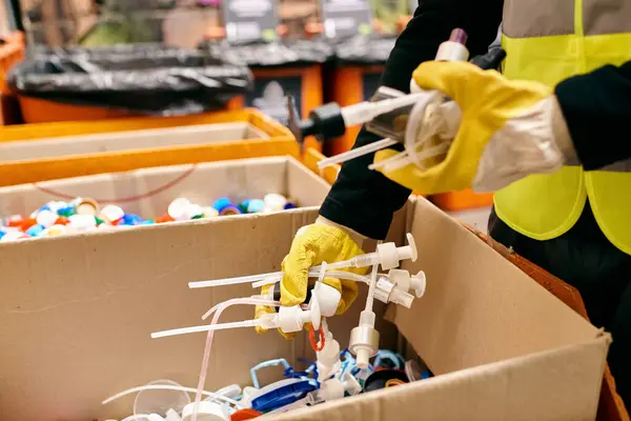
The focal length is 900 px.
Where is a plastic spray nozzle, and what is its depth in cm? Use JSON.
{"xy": [314, 272], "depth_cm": 95.7}
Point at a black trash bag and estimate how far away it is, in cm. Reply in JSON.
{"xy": [131, 78], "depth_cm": 175.9}
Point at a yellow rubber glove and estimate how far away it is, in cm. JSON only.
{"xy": [488, 131], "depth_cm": 77.0}
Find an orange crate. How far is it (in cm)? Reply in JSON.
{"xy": [73, 112], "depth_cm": 174.9}
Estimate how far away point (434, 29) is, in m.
0.973
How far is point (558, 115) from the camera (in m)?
0.760
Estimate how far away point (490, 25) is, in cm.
98.7
